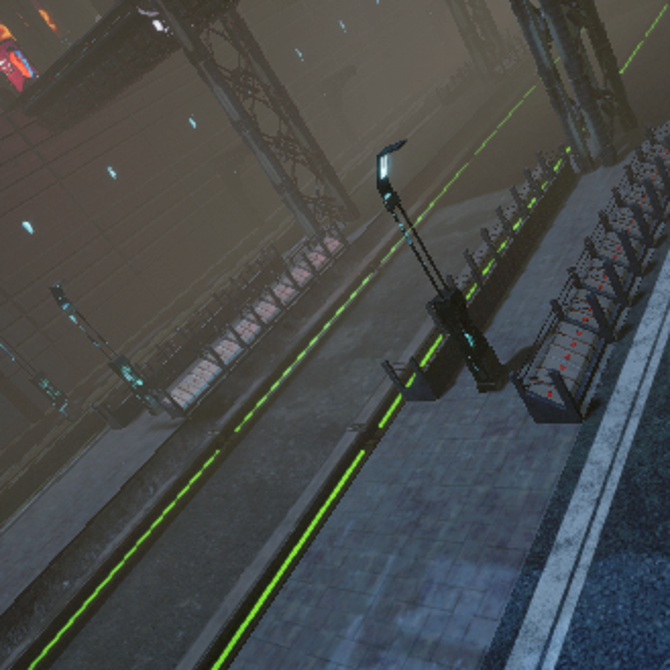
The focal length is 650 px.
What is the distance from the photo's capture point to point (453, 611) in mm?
9847

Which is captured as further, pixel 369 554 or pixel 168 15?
pixel 168 15

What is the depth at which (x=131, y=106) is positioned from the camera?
1560 inches

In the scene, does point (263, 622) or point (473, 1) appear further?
point (473, 1)

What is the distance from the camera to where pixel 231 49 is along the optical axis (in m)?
44.8

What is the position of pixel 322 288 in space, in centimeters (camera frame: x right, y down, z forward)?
(-33, -191, 2768)

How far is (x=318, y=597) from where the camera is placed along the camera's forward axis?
11934 millimetres

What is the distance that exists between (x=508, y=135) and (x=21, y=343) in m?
26.6

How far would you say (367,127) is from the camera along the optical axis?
53.0 m

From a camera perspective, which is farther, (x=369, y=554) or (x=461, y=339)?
(x=461, y=339)

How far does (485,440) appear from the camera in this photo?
41.9 ft

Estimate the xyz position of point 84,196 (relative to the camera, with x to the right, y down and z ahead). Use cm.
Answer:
(-1297, -727, 3741)

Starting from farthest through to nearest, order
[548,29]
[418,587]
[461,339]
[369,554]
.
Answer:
[548,29] > [461,339] > [369,554] > [418,587]

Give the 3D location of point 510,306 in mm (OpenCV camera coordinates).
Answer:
(4663, -733, 16669)

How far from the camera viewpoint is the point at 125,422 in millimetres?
25914

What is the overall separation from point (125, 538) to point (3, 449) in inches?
666

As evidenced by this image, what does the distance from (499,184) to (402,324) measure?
33.4ft

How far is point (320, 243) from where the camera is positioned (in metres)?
28.3

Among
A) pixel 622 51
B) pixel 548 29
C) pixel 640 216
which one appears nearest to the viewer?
pixel 640 216

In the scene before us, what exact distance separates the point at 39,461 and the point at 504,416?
21.9m

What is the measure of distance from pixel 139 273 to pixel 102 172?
5.74 meters

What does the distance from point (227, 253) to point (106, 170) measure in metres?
8.08

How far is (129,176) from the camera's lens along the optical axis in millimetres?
39243
